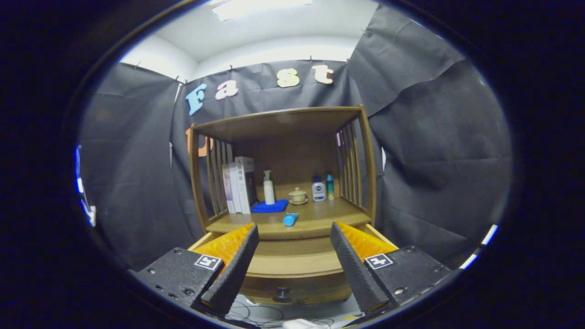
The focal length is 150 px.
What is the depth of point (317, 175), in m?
0.69
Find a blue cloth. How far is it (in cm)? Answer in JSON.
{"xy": [261, 208], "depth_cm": 57.1}
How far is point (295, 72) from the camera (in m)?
1.06
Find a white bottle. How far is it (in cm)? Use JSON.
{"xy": [268, 188], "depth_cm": 66.3}
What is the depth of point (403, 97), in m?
0.56
